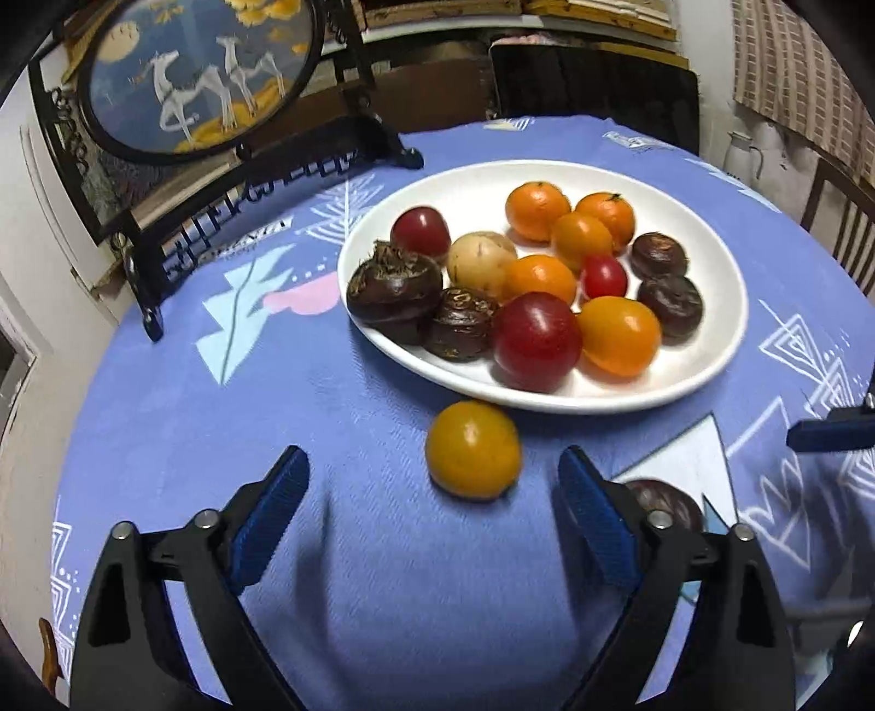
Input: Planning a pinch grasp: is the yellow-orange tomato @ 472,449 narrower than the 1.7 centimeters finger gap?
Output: nope
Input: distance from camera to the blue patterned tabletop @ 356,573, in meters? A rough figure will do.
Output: 0.11 meters
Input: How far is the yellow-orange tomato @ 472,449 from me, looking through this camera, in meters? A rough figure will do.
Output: 0.11 meters
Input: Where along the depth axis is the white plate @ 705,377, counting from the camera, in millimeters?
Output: 100 millimeters
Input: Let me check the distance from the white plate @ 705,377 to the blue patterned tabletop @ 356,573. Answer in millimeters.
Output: 160 millimeters
